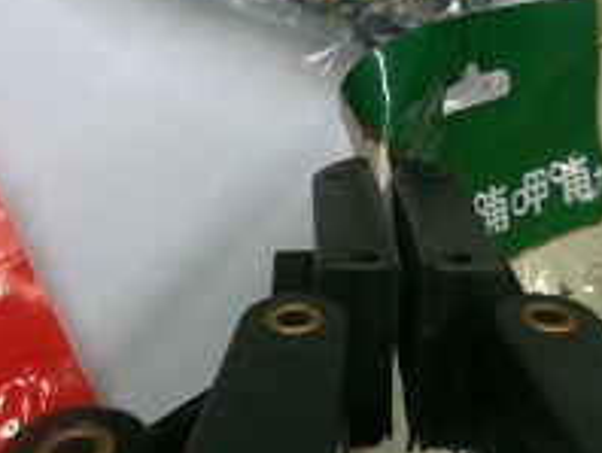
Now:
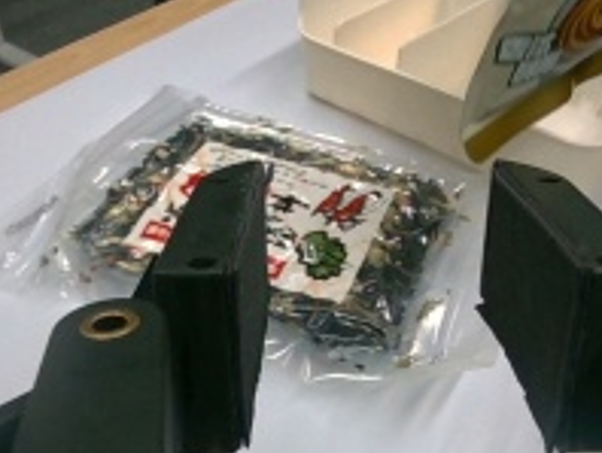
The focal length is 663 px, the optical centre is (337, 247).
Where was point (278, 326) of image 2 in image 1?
[315, 21]
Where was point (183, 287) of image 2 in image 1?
on the gripper
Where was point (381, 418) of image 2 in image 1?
hidden
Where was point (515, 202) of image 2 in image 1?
on the gripper
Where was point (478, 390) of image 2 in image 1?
hidden
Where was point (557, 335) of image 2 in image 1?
on the gripper
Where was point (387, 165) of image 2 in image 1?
out of view
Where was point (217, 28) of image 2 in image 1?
out of view
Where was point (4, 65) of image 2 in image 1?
out of view
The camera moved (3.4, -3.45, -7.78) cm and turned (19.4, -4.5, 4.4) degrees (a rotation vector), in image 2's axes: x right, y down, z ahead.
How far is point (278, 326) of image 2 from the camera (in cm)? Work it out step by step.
In image 1: (315, 21)
Lens distortion: small
Corrected for the turn = (315, 21) rotated by (-19.4, 4.5, -4.4) degrees = (359, 254)
Shift in x = 359 - 278 = 81 px
Pixels from centre = 359 - 337 = 22 px
Depth = (focal length * move right - pixels from centre * move ahead) / shift = (663 * 3.4 - 22 * (-7.78)) / 81 = (2254.2 - (-171.16)) / 81 = 2425.36 / 81 = 29.9 cm
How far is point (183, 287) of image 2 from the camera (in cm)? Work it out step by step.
In image 1: it moves with the camera, so can't triangulate
Estimated depth: about 7.9 cm
